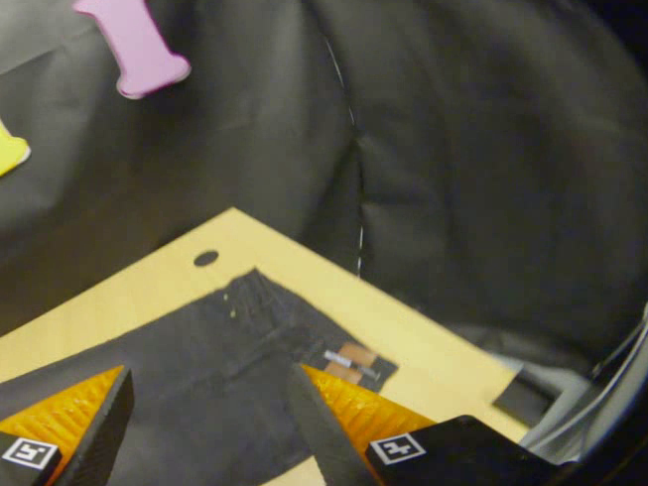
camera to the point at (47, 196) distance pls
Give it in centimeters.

41.7 centimeters from the camera.

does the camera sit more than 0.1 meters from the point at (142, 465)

yes

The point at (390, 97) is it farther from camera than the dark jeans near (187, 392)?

yes

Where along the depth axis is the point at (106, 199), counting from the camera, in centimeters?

51.4 centimeters.

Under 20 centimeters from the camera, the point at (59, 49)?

no

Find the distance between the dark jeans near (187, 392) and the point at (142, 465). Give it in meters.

I'd say 0.132 meters.

